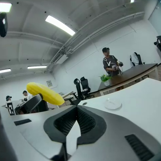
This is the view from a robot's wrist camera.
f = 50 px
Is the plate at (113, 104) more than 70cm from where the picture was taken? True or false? false
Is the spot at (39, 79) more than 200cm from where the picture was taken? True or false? true
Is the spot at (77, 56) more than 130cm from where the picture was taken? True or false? true
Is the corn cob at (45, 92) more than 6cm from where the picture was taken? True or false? true
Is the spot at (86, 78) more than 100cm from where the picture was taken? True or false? true
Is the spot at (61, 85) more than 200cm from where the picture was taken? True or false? true
